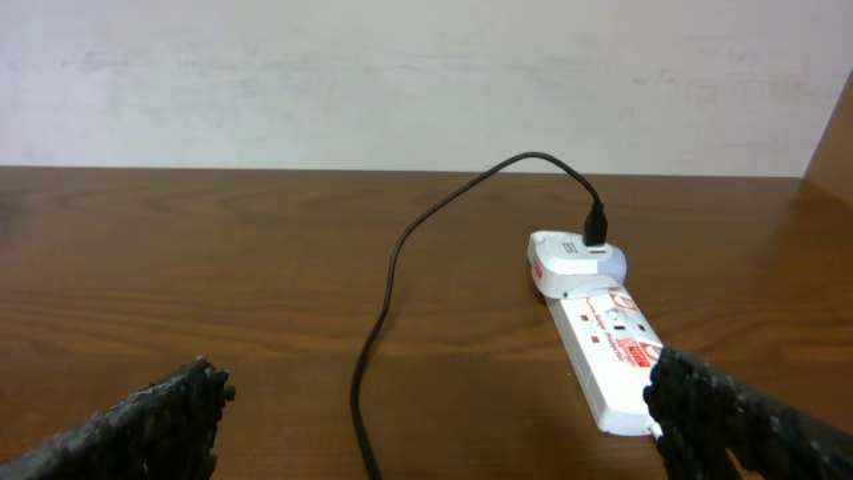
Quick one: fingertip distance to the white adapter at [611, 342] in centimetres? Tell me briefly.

Looks like 24.2 cm.

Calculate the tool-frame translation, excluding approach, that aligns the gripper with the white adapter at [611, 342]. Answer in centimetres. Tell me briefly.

It's 12.8 cm to the right and 11.7 cm down.

